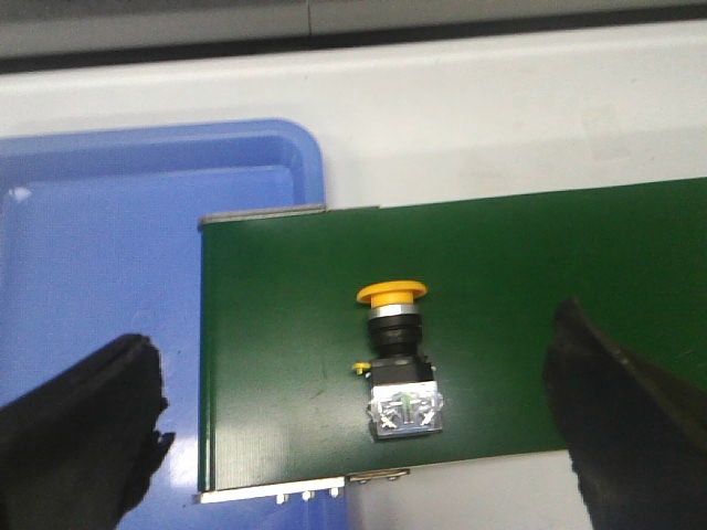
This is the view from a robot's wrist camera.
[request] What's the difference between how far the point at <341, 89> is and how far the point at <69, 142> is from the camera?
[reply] 6.0 cm
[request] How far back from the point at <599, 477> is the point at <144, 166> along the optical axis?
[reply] 32.3 cm
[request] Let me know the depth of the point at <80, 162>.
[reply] 39.9 cm
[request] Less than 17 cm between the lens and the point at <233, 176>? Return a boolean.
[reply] false
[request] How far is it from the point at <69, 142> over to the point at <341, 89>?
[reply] 21.0 cm
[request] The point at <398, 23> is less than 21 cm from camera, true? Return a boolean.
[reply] false
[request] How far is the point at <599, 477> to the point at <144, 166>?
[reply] 38.9 cm
